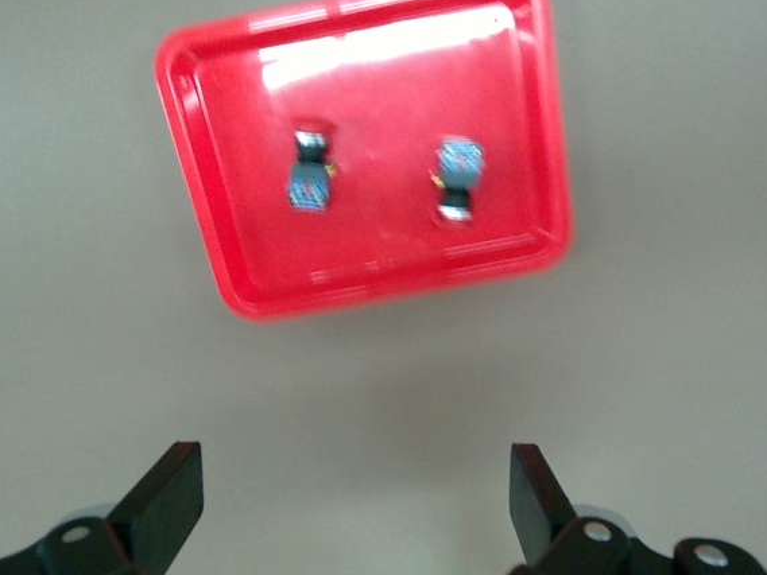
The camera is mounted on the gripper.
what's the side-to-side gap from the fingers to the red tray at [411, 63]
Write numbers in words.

three centimetres right

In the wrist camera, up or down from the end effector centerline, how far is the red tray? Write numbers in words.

twenty-one centimetres up

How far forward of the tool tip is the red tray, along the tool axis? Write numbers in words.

thirty-one centimetres

